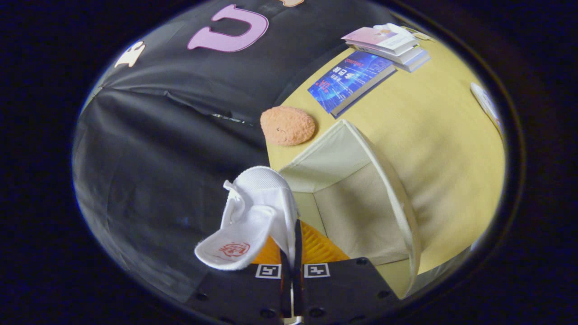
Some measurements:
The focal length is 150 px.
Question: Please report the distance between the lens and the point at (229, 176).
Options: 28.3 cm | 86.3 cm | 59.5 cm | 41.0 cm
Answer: 59.5 cm

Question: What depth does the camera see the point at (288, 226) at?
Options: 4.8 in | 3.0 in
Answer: 4.8 in

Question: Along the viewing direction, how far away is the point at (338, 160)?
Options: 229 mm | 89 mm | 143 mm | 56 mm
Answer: 229 mm

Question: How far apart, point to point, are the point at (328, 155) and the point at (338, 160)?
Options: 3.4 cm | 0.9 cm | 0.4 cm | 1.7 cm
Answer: 3.4 cm

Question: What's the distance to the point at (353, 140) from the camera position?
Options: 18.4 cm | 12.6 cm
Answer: 18.4 cm

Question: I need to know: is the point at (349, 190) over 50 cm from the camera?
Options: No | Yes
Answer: No

